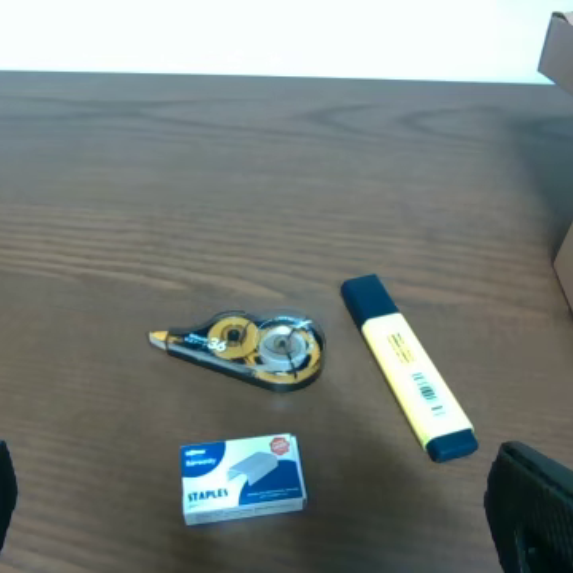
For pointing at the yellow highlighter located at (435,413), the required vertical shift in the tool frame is down.
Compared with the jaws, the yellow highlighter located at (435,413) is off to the right.
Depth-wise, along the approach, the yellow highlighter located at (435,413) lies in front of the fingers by 4.8 inches.
